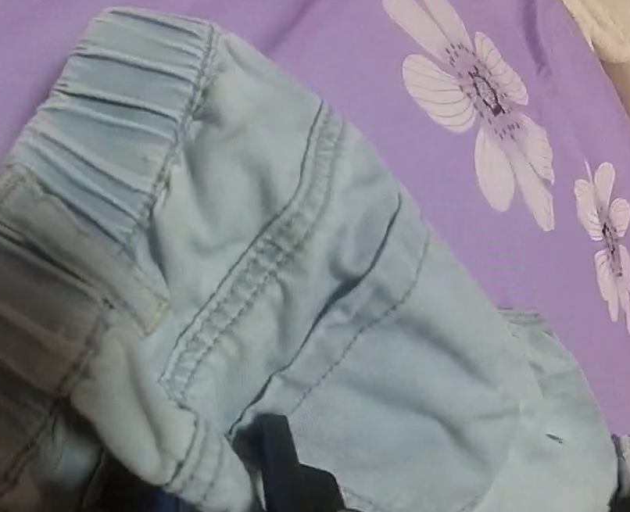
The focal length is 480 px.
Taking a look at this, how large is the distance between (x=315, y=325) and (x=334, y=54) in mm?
157

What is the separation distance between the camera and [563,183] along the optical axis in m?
0.464

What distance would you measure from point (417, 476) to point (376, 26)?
252 mm

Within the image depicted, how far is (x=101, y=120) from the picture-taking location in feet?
0.334

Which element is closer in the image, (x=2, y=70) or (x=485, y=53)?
(x=2, y=70)

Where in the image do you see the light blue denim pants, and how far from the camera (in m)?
(303, 236), 0.126 m

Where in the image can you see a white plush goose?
(608,9)

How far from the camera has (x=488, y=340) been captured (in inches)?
6.63

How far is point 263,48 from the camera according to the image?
7.68 inches

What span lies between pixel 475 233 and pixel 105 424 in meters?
0.239

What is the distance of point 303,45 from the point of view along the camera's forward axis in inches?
8.49

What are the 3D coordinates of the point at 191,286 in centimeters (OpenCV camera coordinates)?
(-2.9, 0.7, 11.0)

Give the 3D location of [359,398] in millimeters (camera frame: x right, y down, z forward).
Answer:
(15, 43, 144)

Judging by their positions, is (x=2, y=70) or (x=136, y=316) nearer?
(x=136, y=316)

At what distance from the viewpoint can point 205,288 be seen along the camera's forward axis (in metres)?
0.113

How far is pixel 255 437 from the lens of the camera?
0.115m

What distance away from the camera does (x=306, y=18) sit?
0.227 meters

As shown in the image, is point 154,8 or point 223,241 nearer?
point 223,241

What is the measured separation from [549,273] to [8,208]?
36.6 cm
